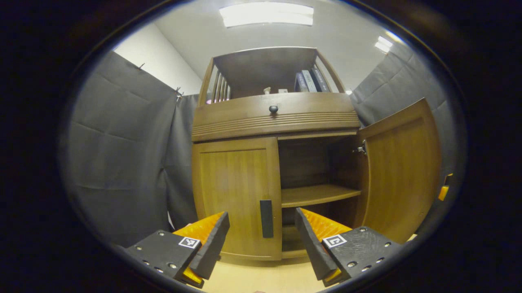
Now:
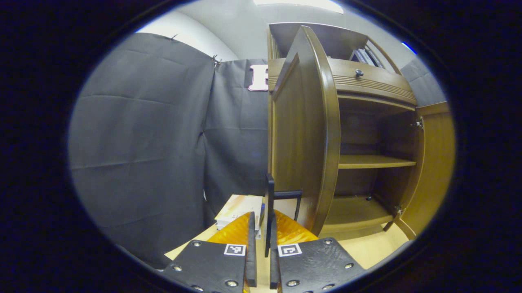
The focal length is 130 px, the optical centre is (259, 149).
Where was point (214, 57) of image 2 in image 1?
[178, 89]
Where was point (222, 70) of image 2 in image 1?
[182, 105]
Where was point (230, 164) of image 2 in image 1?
[188, 197]
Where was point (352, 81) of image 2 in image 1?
[263, 122]
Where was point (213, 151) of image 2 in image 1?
[173, 184]
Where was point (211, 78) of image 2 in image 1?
[171, 113]
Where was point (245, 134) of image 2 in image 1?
hidden
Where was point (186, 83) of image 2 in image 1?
[149, 119]
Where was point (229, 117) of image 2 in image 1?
[185, 153]
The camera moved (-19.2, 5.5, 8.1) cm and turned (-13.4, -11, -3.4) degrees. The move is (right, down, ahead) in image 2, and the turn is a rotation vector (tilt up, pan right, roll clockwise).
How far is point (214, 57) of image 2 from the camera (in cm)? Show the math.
In image 1: (178, 89)
Lens distortion: too large to triangulate
Estimated depth ≈ 107.1 cm
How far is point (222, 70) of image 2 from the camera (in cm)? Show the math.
In image 1: (182, 105)
Lens distortion: too large to triangulate
Estimated depth ≈ 104.4 cm
